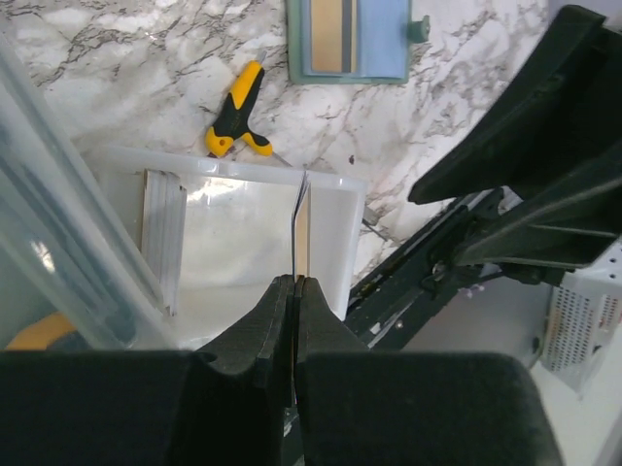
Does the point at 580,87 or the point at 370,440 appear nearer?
the point at 370,440

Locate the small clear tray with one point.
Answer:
(244, 244)

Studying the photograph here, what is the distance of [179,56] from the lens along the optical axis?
26.8 centimetres

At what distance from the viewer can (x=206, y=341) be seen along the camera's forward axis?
0.802 ft

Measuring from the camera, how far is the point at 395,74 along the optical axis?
0.392 m

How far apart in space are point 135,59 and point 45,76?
5.4 cm

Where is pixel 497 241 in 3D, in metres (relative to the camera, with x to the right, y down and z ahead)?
(0.088, 0.002, 0.182)

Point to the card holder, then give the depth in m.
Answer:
(351, 40), 0.344 m

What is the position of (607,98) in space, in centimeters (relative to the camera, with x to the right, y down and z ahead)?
(14.2, -6.7, 18.2)

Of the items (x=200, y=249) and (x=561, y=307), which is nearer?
(x=200, y=249)

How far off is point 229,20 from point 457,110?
0.325m

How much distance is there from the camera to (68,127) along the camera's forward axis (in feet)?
0.778

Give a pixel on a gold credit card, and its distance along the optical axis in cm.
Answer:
[300,218], 15.3 cm

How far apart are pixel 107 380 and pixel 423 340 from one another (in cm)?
58.7

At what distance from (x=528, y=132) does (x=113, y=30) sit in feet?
0.846

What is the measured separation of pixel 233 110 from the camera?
287 millimetres

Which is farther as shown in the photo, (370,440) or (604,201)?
(604,201)

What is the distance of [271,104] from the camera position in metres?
0.323

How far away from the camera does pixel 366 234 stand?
0.439 metres

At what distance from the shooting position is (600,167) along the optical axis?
0.168 m
